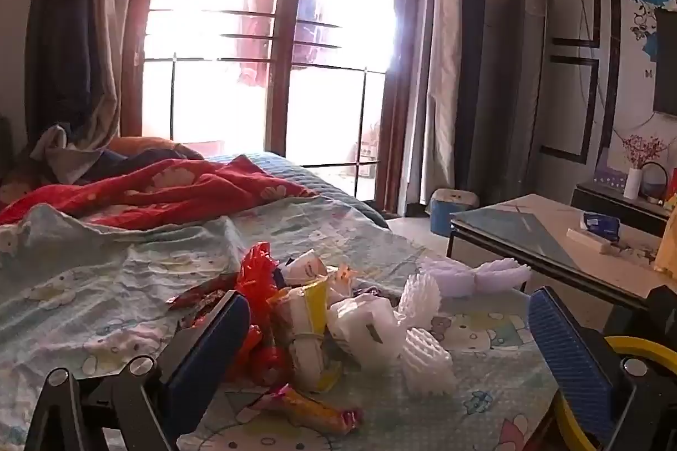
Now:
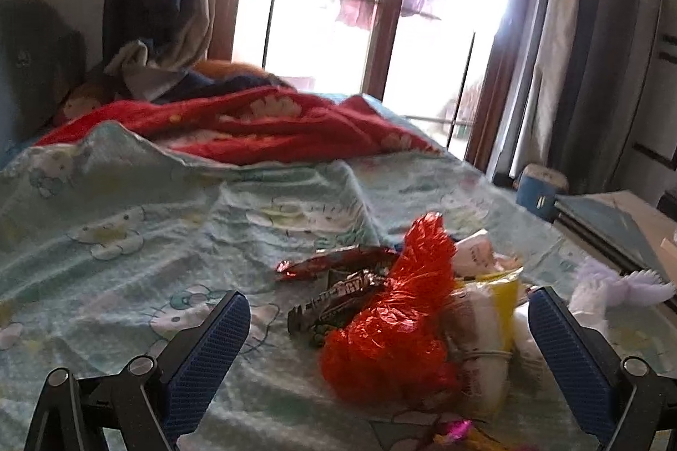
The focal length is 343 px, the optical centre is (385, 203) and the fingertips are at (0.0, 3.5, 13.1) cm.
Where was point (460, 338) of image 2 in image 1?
[286, 329]
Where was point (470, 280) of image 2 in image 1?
[295, 287]
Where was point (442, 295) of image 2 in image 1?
[271, 300]
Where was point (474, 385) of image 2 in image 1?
[295, 361]
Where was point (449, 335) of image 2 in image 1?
[276, 327]
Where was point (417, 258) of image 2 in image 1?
[245, 273]
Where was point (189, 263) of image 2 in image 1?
[108, 305]
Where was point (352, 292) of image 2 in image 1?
[206, 306]
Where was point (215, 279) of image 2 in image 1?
[126, 314]
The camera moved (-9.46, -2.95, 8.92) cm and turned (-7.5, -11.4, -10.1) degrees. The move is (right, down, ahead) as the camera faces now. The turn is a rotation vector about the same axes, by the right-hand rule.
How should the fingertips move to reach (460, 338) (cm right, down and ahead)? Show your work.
Match in image 1: (286, 329)
Lens distortion: too large to triangulate
Estimated depth: about 20.8 cm
Right of the camera: about 4.9 cm
Down from the camera: about 8.8 cm
Offset = (right, down, depth) - fingertips = (4.9, 8.8, 20.8) - (0.0, 3.5, 13.1) = (4.9, 5.3, 7.7) cm
Between the fingers? no
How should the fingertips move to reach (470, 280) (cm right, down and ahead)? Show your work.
Match in image 1: (295, 287)
Lens distortion: too large to triangulate
Estimated depth: about 24.8 cm
Right of the camera: about 6.4 cm
Down from the camera: about 5.8 cm
Offset = (right, down, depth) - fingertips = (6.4, 5.8, 24.8) - (0.0, 3.5, 13.1) = (6.4, 2.3, 11.7) cm
Between the fingers? no
